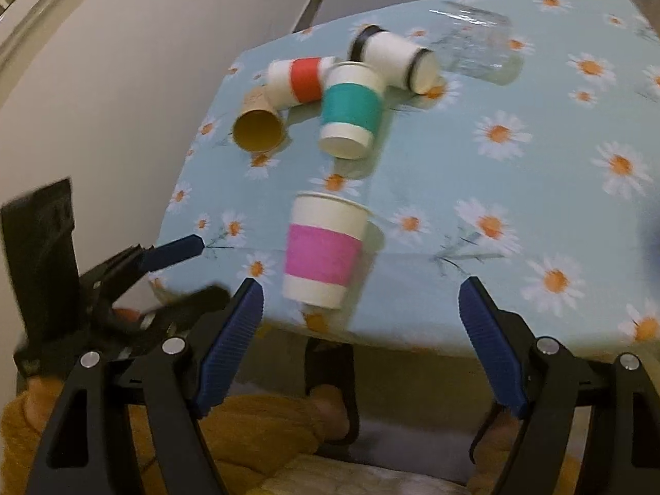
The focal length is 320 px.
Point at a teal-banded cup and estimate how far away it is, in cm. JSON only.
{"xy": [350, 111], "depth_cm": 31.3}
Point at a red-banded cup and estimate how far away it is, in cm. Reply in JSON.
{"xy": [299, 81], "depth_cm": 38.0}
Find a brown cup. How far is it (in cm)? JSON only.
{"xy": [259, 128], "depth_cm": 40.7}
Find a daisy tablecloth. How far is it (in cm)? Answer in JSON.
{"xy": [542, 149], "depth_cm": 26.4}
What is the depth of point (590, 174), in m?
0.23
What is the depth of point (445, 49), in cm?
37.0
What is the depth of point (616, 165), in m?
0.22
